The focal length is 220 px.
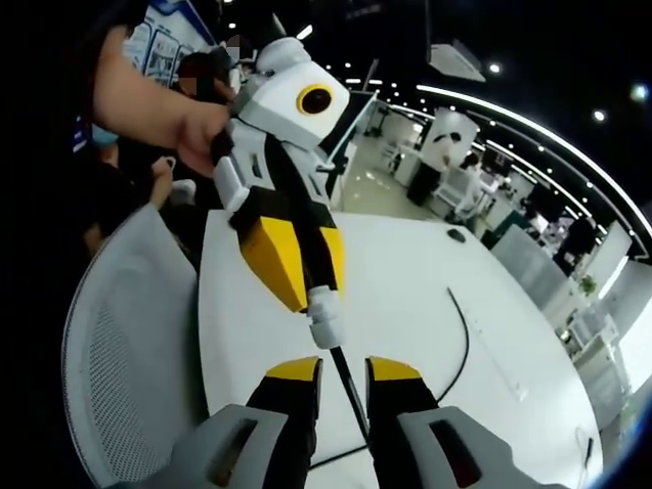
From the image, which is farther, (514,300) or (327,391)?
(514,300)

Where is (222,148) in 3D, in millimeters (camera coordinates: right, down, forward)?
(-65, -60, 115)

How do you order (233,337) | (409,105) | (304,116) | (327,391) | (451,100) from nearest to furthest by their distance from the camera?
(304,116)
(327,391)
(233,337)
(451,100)
(409,105)

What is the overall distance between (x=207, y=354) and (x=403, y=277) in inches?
18.12

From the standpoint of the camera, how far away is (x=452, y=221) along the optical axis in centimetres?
269.6

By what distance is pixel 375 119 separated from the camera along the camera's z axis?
509.9 centimetres

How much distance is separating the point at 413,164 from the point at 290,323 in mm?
4023

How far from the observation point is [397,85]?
4.560m

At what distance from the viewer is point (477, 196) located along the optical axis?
2360mm

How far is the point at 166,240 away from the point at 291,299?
0.988 feet

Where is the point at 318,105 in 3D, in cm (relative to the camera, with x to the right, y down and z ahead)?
(-0.6, -10.1, 13.4)

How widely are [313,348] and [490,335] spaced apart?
0.479 metres

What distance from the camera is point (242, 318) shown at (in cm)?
31.6

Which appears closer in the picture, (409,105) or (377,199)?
(377,199)

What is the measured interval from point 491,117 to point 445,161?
3.090 m

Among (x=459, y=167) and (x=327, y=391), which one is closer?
(x=327, y=391)

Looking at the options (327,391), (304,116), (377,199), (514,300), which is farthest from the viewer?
(377,199)

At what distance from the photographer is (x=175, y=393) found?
7.04 inches

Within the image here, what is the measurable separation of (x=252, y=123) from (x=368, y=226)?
0.579 metres

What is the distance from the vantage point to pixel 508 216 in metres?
1.761

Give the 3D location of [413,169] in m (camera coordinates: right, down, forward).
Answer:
(1.585, -1.404, 3.599)

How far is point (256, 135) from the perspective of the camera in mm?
134

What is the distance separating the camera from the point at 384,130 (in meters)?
5.028
